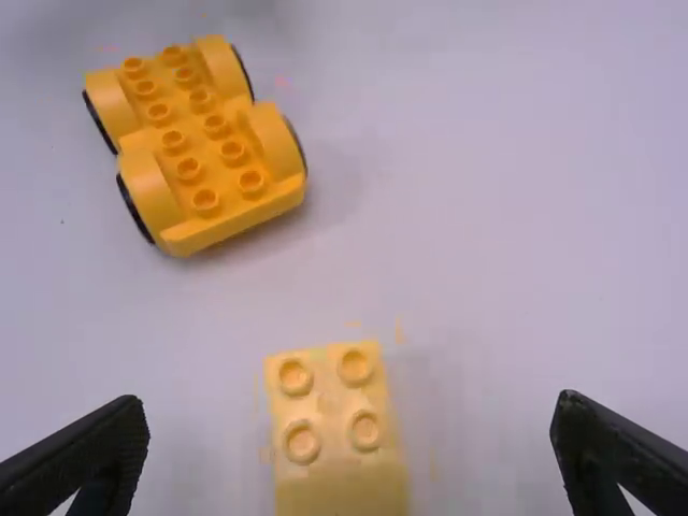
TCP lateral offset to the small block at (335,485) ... left by 0.1 inches
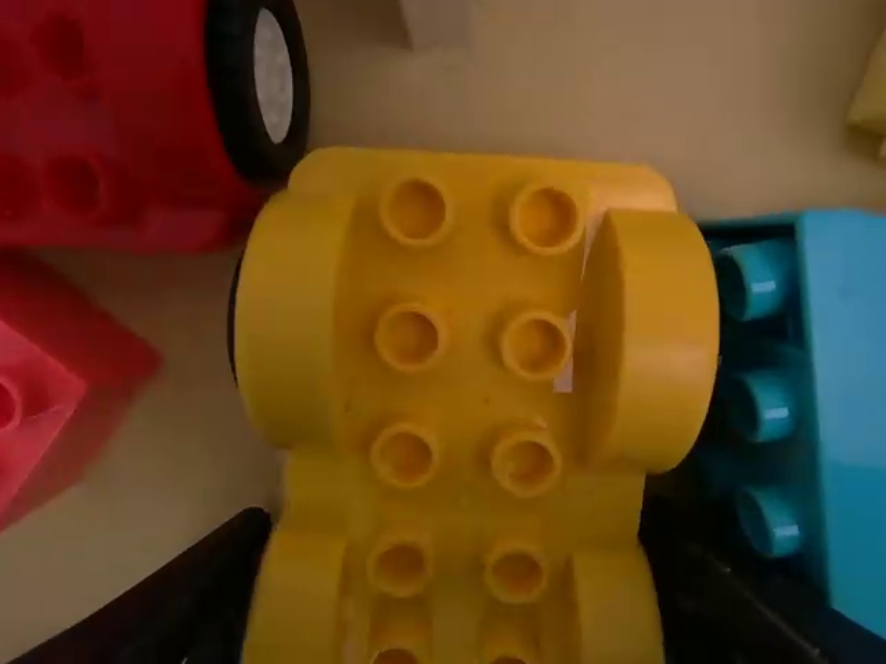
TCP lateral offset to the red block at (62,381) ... left by 2.3 inches
